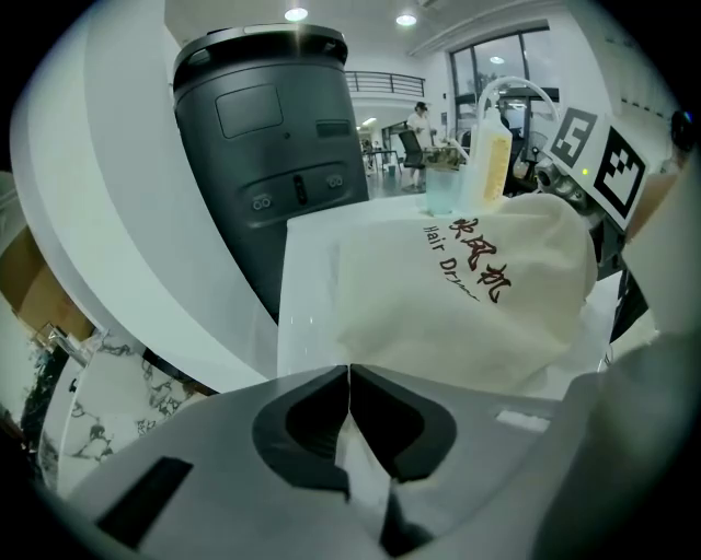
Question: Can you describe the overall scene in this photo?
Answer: A gripper with dark jaw tips faces a white surface holding a cream cloth bag, a bottle and a light blue container. A large dark case stands to the left, and a bright room with big windows and a person in light clothing is in the background.

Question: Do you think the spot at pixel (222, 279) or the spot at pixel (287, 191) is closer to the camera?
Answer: the spot at pixel (222, 279)

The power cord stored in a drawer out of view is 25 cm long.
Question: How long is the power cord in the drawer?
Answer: 25 cm

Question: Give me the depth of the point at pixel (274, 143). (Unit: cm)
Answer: ~33.2 centimeters

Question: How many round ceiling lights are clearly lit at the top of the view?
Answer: Two

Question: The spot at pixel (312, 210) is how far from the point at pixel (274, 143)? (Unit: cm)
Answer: ~21.8 centimeters

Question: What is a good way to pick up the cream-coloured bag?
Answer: Pinch a loose fold of the fabric and lift gently.

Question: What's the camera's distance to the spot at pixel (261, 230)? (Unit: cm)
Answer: ~43.6 centimeters

